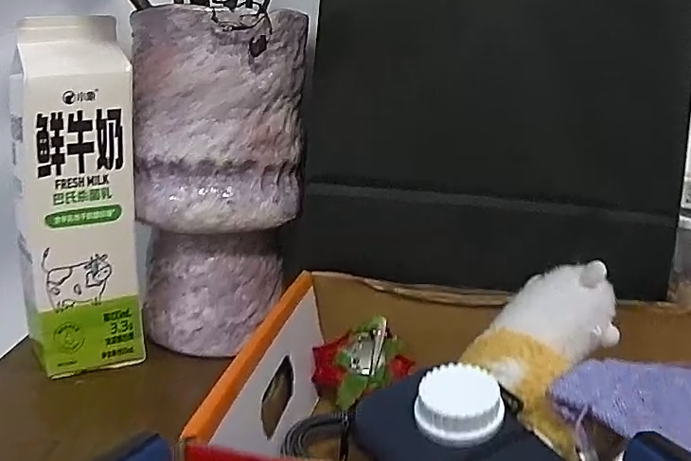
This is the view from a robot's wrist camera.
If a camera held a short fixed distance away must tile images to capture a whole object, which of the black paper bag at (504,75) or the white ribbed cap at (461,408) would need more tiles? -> The black paper bag
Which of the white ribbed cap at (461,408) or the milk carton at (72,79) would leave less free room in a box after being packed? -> The milk carton
